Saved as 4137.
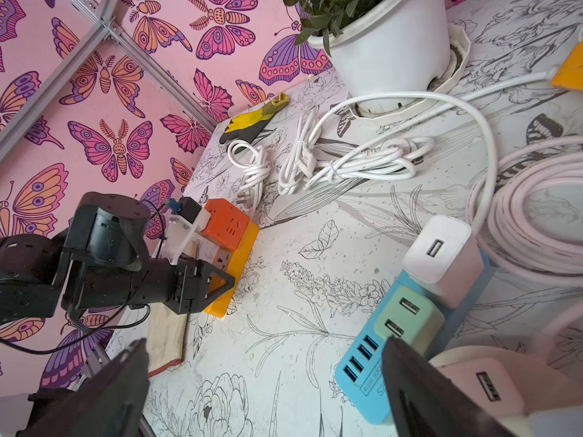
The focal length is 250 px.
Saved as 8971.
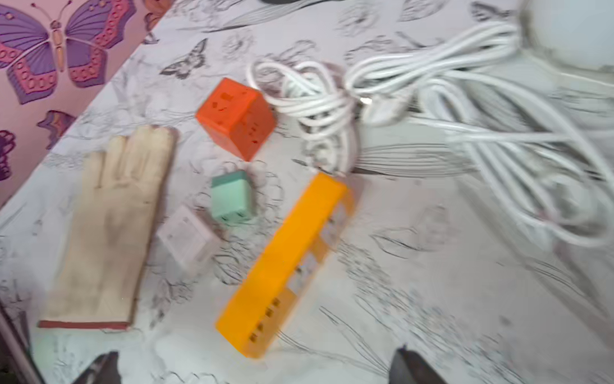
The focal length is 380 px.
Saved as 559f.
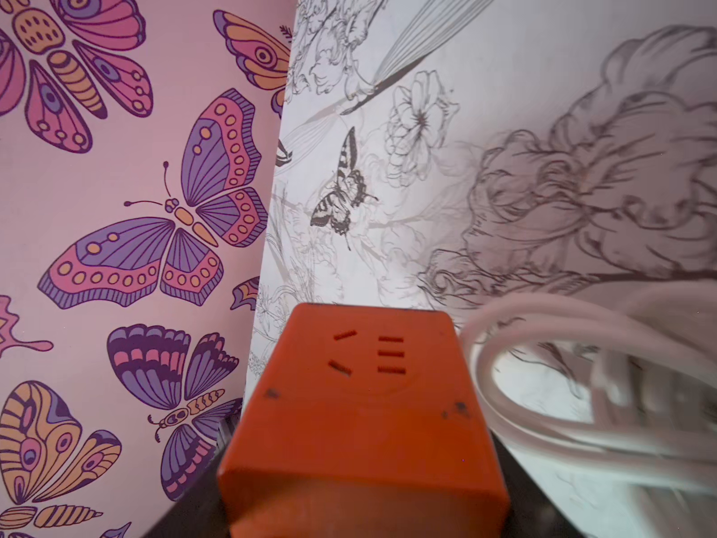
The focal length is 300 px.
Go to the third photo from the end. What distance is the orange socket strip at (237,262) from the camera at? 405 millimetres
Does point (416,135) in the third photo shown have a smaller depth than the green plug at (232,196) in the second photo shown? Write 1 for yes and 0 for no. 1
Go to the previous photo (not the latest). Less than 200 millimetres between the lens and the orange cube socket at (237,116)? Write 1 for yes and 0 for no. 0
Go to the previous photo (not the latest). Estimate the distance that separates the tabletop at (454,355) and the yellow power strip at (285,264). 139 millimetres
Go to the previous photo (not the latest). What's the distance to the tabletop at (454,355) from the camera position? 311 millimetres
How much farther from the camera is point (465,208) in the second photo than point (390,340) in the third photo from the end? 256 millimetres
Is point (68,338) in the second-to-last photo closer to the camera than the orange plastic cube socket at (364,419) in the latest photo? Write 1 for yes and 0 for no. 0
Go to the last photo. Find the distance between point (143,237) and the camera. 360 millimetres
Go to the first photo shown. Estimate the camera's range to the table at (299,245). 369 millimetres
